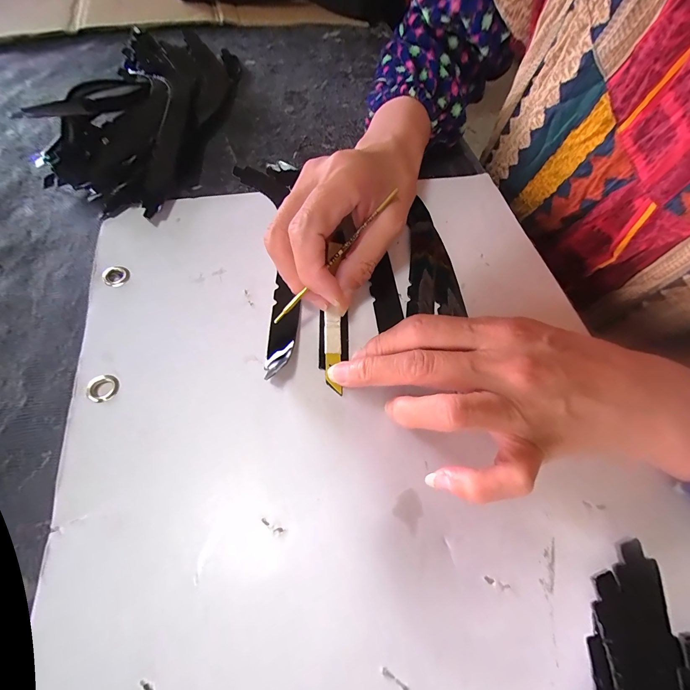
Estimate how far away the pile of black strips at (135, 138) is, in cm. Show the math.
Endpoints: (47, 187), (234, 55)
True span ≈ 20.3 cm
Apparent span = sqrt((234 - 47)^2 + (187 - 55)^2) = 229 px
Focal length ≈ 320 px
Distance = focal length * true span / apparent span = 320 * 20.3 / 229 = 28.4 cm
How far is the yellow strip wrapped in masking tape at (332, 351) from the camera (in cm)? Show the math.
Endpoints: (332, 308), (333, 390)
True span ≈ 4.9 cm
Apparent span = sqrt((333 - 332)^2 + (390 - 308)^2) = 82 px
Distance = focal length * true span / apparent span = 320 * 4.9 / 82 = 19.1 cm
